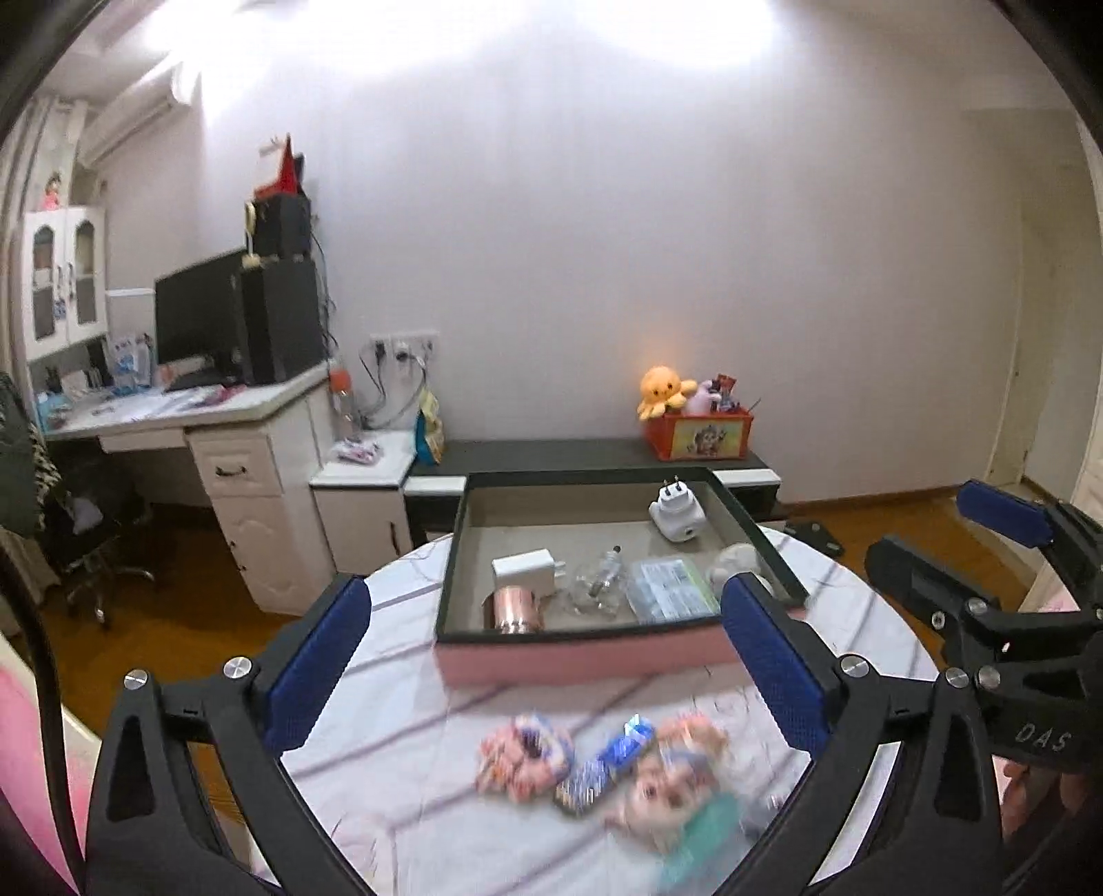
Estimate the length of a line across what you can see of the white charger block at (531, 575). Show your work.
Real span ≈ 4.9 cm
Edges: (495, 583), (555, 571)
Span in pixels = √((555 − 495)² + (583 − 571)²) = 61 px
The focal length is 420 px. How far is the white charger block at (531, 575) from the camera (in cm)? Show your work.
Depth = focal length × real span / span in pixels = 420 × 4.9 / 61 = 33.7 cm
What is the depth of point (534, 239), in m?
1.209
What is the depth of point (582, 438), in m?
1.470
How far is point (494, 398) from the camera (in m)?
1.408
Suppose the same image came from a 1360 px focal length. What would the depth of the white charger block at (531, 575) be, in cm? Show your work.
Depth = focal length × real span / span in pixels = 1360 × 4.9 / 61 = 109.2 cm
